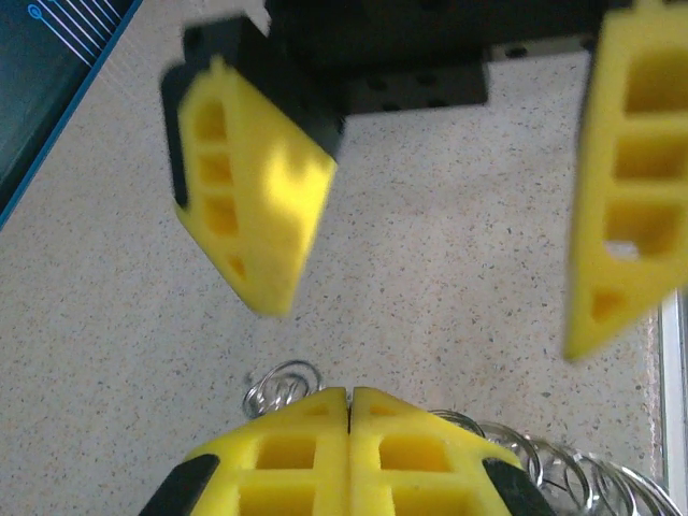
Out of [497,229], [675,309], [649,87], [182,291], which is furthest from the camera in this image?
[182,291]

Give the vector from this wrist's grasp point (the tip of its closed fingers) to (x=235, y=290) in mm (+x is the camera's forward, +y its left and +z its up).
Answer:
(18, 30, 25)

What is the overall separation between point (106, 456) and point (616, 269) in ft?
1.334

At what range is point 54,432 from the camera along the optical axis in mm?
375

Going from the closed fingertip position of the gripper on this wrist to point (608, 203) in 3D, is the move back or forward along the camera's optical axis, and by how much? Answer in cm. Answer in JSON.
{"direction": "back", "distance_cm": 2.2}

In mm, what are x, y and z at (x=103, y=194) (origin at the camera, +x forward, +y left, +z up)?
(501, 290, 77)

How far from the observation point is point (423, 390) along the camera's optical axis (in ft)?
0.977

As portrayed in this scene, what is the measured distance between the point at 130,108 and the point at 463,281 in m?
0.503

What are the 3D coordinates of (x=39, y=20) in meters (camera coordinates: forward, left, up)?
(0.591, 0.434, 0.337)

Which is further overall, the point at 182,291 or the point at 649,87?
the point at 182,291

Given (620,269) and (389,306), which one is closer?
(620,269)

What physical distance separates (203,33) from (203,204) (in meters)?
0.043

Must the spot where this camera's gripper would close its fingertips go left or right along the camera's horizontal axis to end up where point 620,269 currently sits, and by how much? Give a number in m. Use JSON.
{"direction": "right", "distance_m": 0.047}

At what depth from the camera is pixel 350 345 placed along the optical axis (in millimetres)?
328

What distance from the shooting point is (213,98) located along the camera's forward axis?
0.102 meters

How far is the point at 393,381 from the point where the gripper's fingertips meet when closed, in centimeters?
22.4

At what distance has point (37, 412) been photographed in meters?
0.390

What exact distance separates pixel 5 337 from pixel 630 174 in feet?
1.860

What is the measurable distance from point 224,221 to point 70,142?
59.2 centimetres

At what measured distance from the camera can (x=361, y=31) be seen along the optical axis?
0.112m

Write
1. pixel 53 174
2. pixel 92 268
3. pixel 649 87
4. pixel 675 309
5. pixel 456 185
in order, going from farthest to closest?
pixel 53 174
pixel 92 268
pixel 456 185
pixel 675 309
pixel 649 87

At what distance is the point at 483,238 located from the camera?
0.334 meters

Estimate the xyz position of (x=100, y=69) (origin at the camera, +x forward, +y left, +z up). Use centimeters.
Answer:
(64.3, 37.8, 29.2)

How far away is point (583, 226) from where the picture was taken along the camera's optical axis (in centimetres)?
7.3

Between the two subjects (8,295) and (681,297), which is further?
(8,295)

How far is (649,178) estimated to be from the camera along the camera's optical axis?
7.7 cm

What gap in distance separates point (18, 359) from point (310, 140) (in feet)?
1.511
